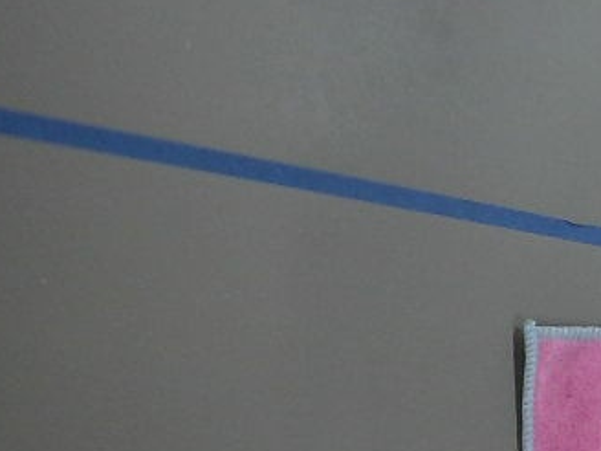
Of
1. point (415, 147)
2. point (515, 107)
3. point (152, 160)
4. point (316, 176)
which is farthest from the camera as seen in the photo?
point (515, 107)

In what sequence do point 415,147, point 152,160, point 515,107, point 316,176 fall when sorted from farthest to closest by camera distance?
point 515,107
point 415,147
point 316,176
point 152,160

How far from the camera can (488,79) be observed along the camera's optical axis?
41.7 cm

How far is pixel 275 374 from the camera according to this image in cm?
34.1

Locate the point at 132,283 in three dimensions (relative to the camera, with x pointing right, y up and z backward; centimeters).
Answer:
(-6.3, -2.2, -32.3)

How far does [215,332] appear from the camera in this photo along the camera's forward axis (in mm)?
333

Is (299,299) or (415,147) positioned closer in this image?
(299,299)

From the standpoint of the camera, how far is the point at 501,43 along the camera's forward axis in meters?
0.425

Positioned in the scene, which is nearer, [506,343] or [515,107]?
[506,343]

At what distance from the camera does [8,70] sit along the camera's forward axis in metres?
0.319

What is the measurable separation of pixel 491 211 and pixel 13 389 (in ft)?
0.746

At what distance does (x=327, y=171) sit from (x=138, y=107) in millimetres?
84

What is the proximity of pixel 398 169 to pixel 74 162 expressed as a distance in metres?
0.143

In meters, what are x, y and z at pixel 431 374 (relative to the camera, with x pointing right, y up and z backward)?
(0.058, -0.066, -0.372)

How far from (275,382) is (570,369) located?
0.153 m

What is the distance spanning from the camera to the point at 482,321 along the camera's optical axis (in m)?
0.389

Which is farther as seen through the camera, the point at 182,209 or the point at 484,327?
the point at 484,327

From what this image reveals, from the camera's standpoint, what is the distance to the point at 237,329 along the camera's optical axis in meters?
0.337

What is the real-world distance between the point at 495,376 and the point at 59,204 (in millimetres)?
206

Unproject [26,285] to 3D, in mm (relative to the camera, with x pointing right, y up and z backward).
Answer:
(-98, -21, -307)

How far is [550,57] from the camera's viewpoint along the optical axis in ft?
1.435

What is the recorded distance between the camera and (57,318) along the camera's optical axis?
0.309 meters

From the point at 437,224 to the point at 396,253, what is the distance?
0.087 feet
